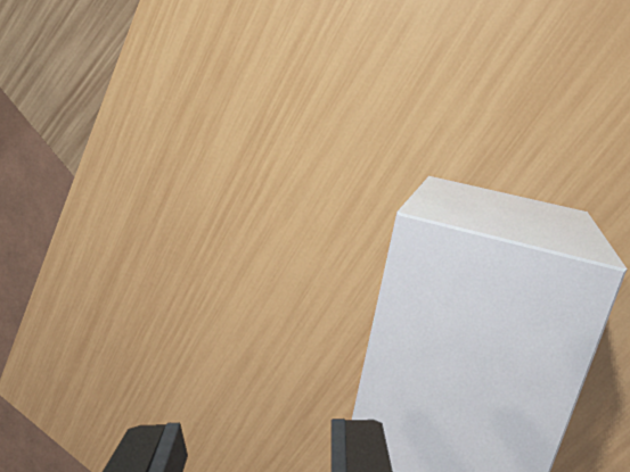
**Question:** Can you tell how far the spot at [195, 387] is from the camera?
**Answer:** 324 millimeters

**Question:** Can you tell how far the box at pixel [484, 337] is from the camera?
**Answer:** 167 millimeters

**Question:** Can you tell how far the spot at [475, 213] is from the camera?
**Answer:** 182 millimeters

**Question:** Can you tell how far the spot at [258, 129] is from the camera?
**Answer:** 262 millimeters

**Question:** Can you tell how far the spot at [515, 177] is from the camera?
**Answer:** 225 millimeters

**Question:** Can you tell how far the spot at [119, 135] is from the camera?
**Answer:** 293 millimeters

